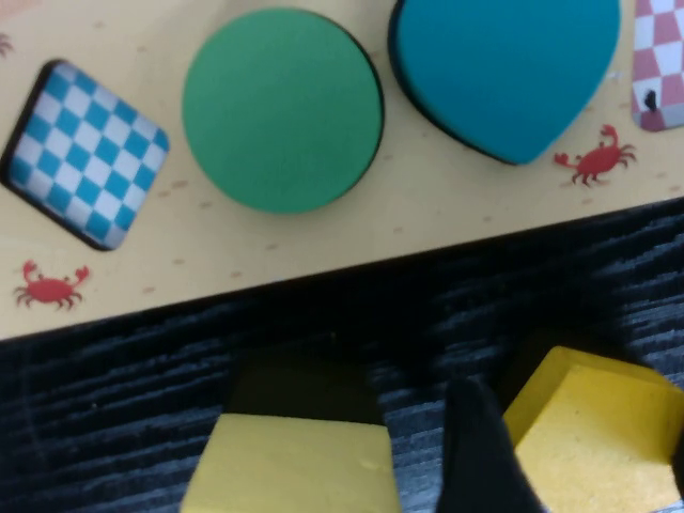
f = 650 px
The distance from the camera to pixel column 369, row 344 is 13.5 centimeters.
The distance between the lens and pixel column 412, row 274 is 13.2 centimeters.
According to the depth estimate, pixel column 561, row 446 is 12.5 centimeters from the camera.
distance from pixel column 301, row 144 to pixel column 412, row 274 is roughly 3.6 centimeters
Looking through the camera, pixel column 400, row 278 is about 13.2 centimeters away.
